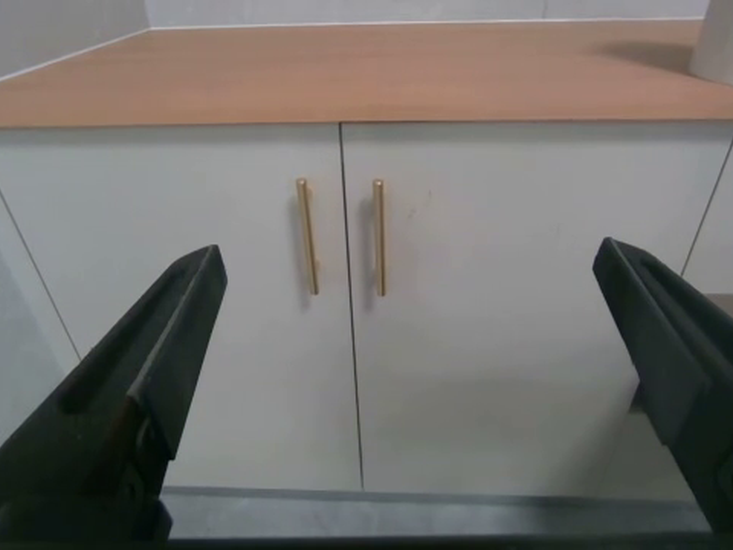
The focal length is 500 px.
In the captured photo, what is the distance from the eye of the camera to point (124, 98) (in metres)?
0.509

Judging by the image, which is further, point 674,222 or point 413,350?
point 413,350

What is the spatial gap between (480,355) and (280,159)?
34.7 centimetres

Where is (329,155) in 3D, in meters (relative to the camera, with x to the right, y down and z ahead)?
(-0.036, -0.118, 0.499)

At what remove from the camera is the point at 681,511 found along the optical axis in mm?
881

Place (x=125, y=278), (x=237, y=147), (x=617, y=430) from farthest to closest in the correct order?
1. (x=617, y=430)
2. (x=125, y=278)
3. (x=237, y=147)

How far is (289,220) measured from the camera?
21.40 inches

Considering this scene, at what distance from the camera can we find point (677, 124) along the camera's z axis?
466 millimetres

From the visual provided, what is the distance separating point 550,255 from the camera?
554 millimetres

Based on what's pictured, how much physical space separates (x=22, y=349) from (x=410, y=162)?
530mm

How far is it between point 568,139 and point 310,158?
25.1 centimetres

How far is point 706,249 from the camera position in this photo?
540mm

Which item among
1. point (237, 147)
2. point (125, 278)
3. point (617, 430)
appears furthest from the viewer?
point (617, 430)

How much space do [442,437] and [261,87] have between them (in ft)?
1.744

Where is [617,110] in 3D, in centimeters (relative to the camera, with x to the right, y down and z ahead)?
(23.0, -15.0, 45.4)

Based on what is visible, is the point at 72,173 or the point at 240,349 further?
the point at 240,349

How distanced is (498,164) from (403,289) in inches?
7.07

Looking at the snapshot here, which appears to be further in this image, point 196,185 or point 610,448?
point 610,448

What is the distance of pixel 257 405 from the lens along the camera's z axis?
71.3 cm

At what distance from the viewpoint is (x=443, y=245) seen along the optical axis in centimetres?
55.2

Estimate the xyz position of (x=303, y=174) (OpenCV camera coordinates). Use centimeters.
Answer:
(-6.4, -10.1, 51.3)

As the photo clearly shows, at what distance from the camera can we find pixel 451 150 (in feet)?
1.607

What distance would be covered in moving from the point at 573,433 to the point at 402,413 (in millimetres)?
253
